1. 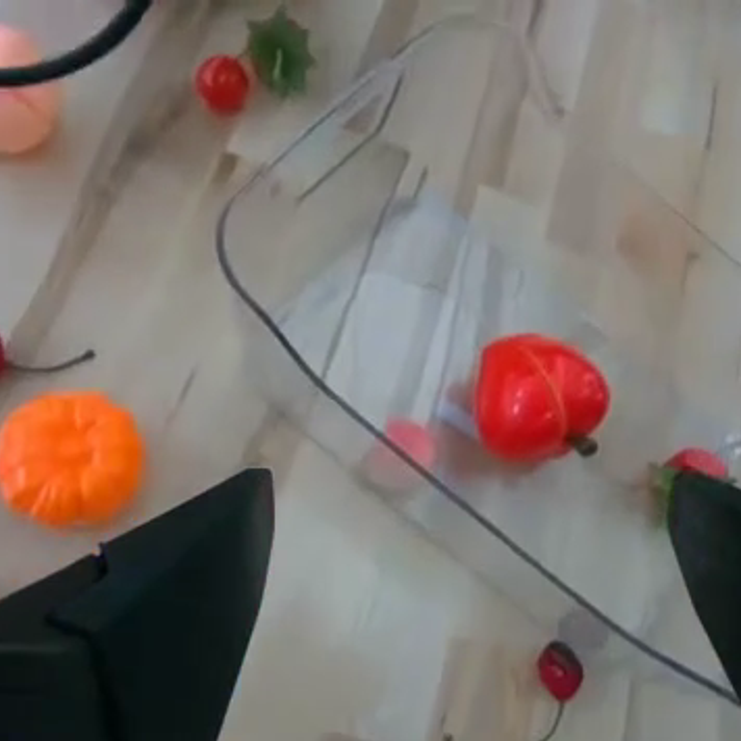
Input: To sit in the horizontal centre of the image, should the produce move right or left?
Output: Left.
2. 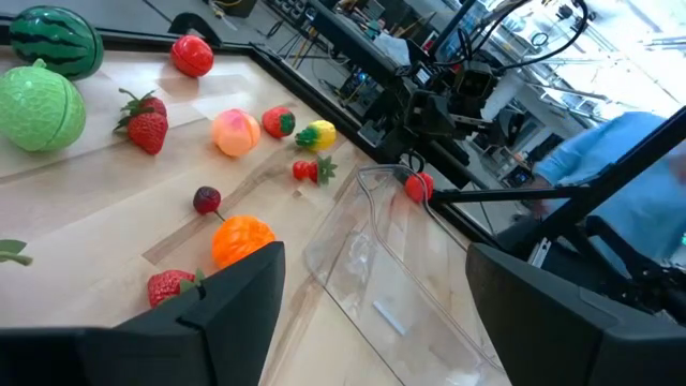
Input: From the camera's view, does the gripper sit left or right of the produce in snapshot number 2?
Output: Right.
